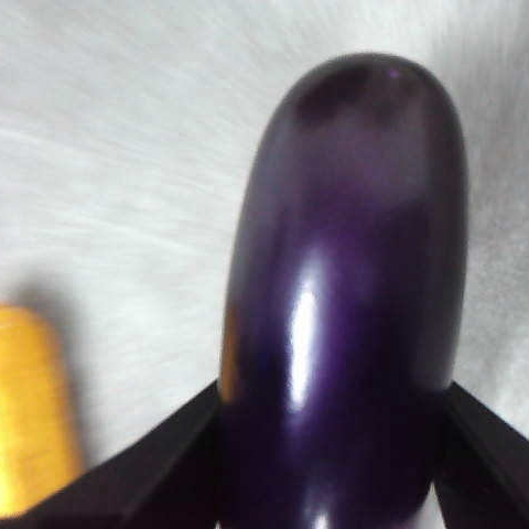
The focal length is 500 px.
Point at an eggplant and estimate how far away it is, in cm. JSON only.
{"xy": [343, 313], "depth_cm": 7.2}
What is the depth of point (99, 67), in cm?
18.4
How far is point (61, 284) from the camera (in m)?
0.197
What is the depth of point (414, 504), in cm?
8.5
